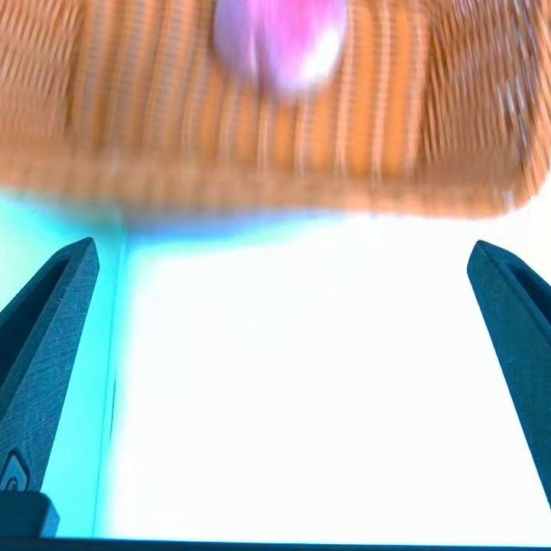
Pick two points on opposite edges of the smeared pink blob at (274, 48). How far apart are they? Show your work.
Actual size ≈ 8.0 cm
Endpoints: (216, 48), (341, 48)
Size in pixels = 341 − 216 = 125 px
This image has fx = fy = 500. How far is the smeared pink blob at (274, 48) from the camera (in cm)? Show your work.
Distance = focal length × actual size / size in pixels = 500 × 8.0 / 125 = 32.0 cm
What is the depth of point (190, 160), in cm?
31.7
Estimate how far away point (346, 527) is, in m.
0.311
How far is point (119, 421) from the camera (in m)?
0.314
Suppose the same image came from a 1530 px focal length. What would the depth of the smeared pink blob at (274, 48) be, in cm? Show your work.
Distance = focal length × actual size / size in pixels = 1530 × 8.0 / 125 = 97.9 cm
